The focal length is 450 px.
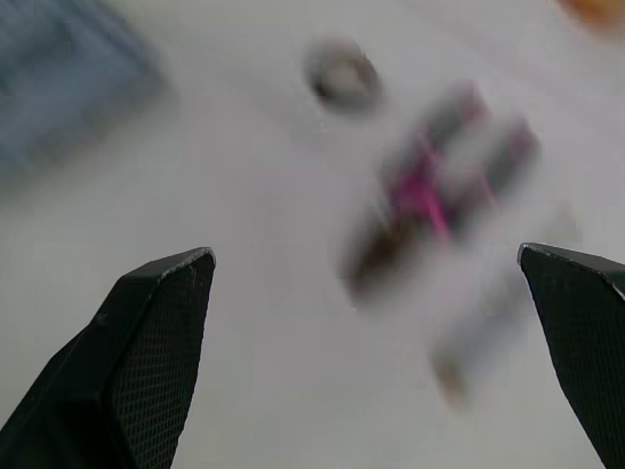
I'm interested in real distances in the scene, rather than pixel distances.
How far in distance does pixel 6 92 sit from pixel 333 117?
0.176 m

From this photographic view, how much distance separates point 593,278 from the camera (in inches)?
2.89

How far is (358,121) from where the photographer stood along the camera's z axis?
0.262 m

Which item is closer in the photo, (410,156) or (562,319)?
(562,319)

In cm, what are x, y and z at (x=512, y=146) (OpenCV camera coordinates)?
(11.9, -5.2, 26.0)

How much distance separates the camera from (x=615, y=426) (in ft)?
0.225

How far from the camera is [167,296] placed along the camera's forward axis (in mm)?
75

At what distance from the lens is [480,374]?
0.197 m

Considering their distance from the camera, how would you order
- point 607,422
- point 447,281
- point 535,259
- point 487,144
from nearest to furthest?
point 607,422 < point 535,259 < point 447,281 < point 487,144

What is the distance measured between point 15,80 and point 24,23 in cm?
4.3

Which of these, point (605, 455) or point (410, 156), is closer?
point (605, 455)

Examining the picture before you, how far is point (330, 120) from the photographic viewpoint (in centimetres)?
26.1

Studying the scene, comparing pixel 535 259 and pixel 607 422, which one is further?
pixel 535 259

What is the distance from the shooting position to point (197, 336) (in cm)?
9.2

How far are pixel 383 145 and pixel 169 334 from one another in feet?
0.662

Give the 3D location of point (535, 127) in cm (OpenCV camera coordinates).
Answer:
(13.8, -6.6, 27.0)

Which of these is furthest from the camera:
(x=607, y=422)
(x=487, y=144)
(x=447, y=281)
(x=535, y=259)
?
(x=487, y=144)

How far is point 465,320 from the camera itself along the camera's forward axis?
212 mm

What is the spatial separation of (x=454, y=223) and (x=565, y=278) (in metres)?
0.153

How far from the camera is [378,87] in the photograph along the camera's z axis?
277 mm

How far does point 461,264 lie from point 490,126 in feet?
0.321

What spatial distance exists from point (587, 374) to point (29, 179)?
24.3 cm

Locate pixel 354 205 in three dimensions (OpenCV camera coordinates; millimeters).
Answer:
(22, -15, 235)
